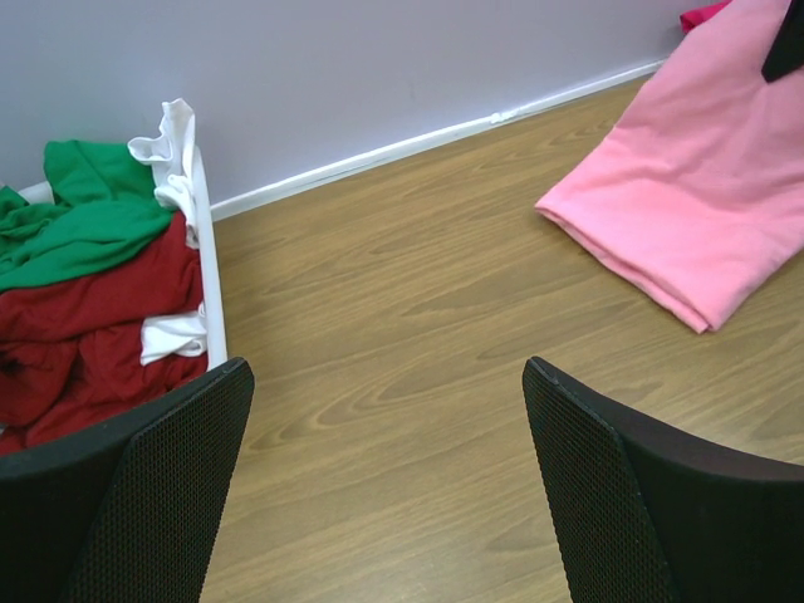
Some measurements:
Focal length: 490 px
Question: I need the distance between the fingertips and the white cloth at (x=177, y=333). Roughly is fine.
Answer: 14 inches

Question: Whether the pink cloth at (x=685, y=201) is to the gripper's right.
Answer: yes

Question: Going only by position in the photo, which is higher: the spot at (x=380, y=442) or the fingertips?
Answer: the fingertips

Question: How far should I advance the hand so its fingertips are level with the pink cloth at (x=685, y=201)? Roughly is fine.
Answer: 12 inches

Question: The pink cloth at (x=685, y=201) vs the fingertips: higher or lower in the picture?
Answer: higher

